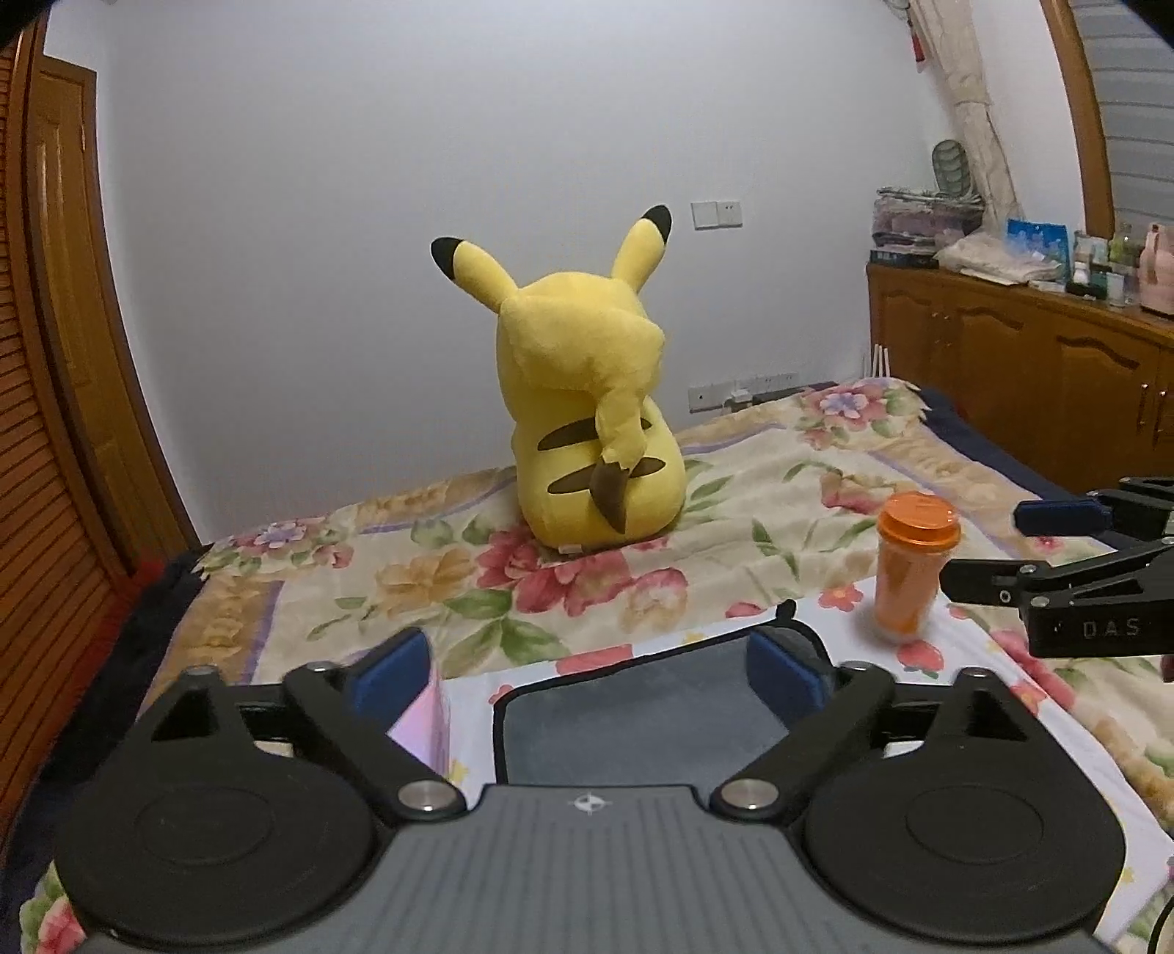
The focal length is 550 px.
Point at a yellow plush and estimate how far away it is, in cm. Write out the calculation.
Location: (601, 468)
Endpoints: (556, 273), (597, 548)
Apparent size = sqrt((597 - 556)^2 + (548 - 273)^2) = 278 px
Physical size ≈ 36.2 cm
Distance from the camera = focal length * physical size / apparent size = 550 * 36.2 / 278 = 71.6 cm
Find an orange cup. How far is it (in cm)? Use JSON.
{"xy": [919, 528], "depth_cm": 40.0}
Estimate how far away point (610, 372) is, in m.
0.616
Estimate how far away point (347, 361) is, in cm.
149.5
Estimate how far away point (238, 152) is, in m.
1.115
